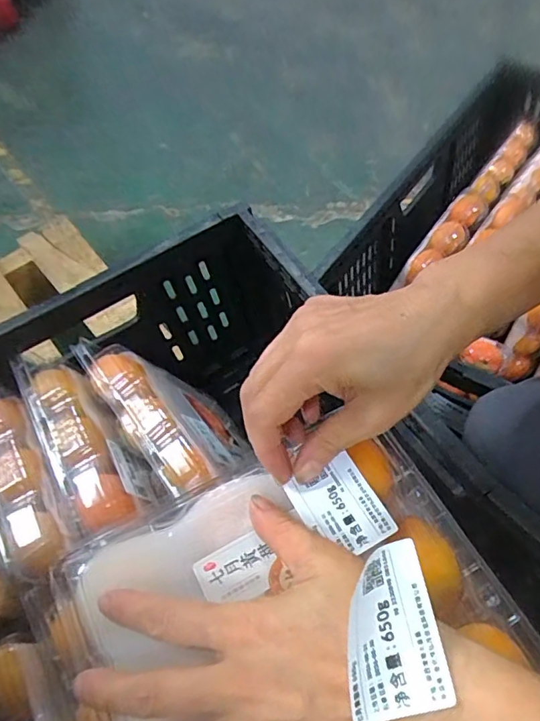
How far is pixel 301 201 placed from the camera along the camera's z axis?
107.2cm

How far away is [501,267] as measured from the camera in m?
0.260

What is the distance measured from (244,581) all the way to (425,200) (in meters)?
0.682

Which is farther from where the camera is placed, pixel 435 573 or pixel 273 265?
pixel 273 265

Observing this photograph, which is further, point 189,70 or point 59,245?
point 189,70

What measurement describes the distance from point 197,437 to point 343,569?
0.257m

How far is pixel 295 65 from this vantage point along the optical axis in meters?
1.400

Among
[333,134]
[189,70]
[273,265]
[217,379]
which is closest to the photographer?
[273,265]

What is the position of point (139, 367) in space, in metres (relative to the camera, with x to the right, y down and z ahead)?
(-0.116, 0.009, 0.499)

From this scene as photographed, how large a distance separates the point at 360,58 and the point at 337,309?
1371 millimetres

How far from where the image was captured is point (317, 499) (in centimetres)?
27.0

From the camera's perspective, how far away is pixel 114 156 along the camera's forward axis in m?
1.261

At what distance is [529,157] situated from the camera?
2.780 ft

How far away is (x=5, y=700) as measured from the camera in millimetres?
334

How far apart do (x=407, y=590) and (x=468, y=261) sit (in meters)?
0.174

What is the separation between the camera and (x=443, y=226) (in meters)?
0.701

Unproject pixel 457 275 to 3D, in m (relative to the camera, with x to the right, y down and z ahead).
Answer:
(0.100, -0.044, 0.262)

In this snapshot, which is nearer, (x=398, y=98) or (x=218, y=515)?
(x=218, y=515)

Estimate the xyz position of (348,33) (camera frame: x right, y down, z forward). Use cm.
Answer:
(22.8, -87.7, 146.8)

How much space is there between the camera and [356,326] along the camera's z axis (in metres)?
0.248

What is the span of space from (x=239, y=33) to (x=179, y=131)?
42.9cm

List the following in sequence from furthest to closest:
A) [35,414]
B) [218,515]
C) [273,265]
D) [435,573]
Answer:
1. [273,265]
2. [35,414]
3. [218,515]
4. [435,573]

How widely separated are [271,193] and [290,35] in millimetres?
651
